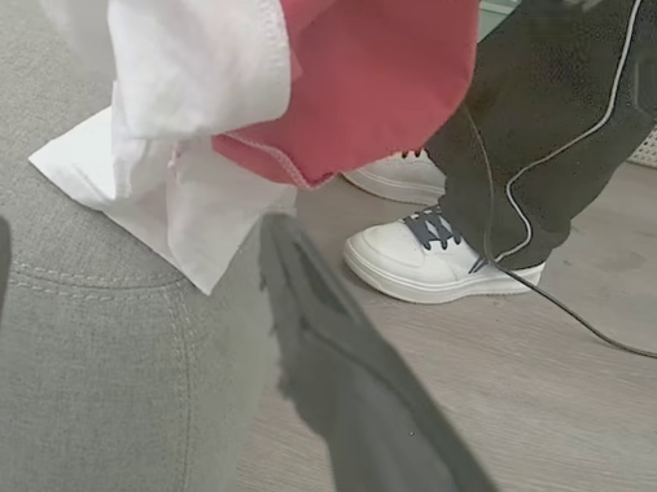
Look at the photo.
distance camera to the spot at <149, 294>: 29.6 centimeters
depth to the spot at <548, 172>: 80.5 centimeters
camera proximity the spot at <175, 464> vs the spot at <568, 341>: the spot at <175, 464>
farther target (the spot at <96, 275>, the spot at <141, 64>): the spot at <96, 275>
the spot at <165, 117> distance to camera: 20.2 centimeters
